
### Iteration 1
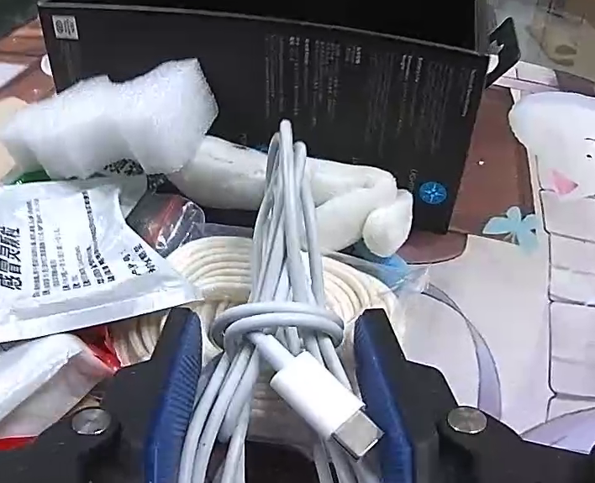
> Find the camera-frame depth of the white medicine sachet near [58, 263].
13.8 cm
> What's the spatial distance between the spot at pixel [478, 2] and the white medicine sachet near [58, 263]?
18.3 cm
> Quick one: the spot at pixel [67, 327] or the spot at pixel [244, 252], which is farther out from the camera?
the spot at pixel [244, 252]

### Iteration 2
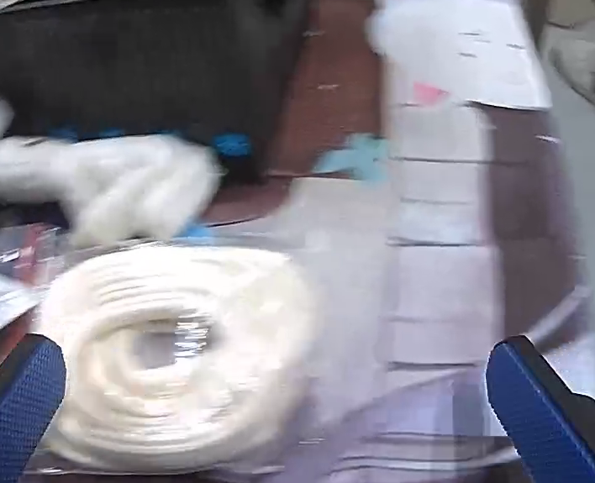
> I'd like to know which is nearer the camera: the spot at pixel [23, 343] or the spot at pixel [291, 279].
the spot at pixel [23, 343]

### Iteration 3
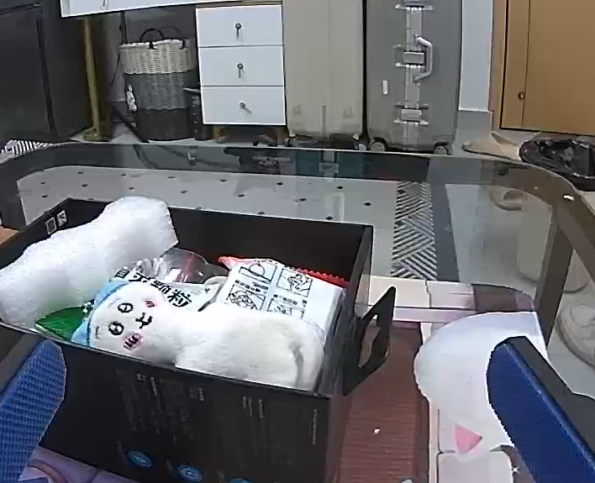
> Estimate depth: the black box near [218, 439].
16.7 cm
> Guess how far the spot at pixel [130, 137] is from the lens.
225.1 cm
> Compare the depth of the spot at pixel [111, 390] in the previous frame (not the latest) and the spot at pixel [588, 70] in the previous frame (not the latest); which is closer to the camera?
the spot at pixel [111, 390] in the previous frame (not the latest)
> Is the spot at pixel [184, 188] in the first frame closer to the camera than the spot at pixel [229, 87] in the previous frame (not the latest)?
no
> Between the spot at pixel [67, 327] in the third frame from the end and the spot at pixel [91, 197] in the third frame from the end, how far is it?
5.8 cm
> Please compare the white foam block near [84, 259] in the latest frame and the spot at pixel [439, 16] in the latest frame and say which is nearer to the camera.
the white foam block near [84, 259] in the latest frame
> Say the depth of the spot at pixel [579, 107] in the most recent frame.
211.3 cm
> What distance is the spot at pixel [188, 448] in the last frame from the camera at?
17.3 cm
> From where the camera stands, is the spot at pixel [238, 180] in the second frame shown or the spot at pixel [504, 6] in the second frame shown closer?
the spot at pixel [238, 180] in the second frame shown
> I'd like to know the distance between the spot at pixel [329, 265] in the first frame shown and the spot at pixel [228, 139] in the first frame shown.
7.3 cm
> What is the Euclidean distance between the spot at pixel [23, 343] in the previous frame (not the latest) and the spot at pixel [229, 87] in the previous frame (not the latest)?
8.9 cm
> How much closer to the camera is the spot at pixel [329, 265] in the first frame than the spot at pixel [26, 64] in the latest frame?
185.1 cm
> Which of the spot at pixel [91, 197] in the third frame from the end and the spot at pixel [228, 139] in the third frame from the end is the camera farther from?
the spot at pixel [228, 139] in the third frame from the end
